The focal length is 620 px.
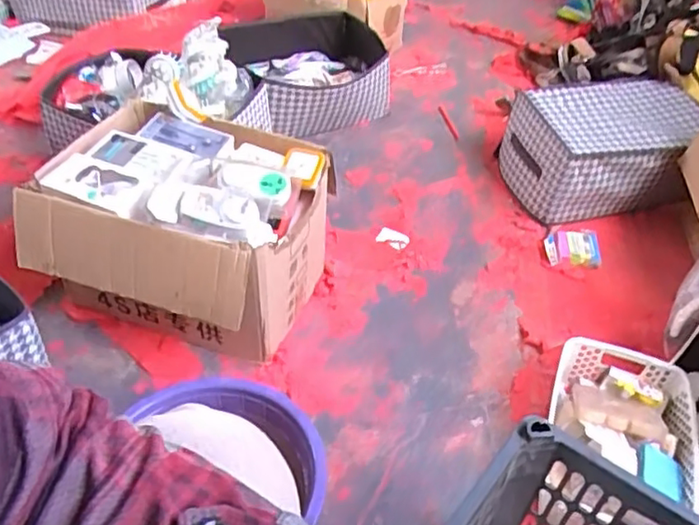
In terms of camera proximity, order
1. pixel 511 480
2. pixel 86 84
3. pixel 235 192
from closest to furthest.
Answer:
1. pixel 511 480
2. pixel 235 192
3. pixel 86 84

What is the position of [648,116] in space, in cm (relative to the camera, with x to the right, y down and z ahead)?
(69.5, -33.8, 143.3)

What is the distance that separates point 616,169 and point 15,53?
198.3 cm

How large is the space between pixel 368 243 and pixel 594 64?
88.9 cm

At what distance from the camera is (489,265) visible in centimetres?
124.9

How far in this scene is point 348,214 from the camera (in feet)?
4.425

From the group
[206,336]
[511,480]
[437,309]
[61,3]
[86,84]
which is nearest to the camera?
[511,480]

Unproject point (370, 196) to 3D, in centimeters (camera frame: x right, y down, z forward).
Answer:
(4.7, -14.9, 139.2)

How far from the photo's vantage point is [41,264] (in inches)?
38.16

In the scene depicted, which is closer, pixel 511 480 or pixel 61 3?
pixel 511 480

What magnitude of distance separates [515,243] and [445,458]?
1.789 ft

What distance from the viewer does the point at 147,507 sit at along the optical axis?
0.945ft

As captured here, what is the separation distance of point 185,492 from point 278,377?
2.457 ft

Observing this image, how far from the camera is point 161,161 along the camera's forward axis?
0.961 m

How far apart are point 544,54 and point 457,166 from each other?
2.246 ft

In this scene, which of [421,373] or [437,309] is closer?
[421,373]

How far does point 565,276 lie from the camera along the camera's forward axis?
1.232 metres

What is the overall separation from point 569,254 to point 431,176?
1.269 ft

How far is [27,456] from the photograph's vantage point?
0.897ft

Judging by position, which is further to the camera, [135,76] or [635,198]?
[135,76]

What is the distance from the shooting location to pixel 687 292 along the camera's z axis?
98.5 centimetres

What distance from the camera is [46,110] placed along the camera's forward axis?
1.422 m

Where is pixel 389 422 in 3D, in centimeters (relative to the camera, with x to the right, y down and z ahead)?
(6.2, 24.7, 95.9)
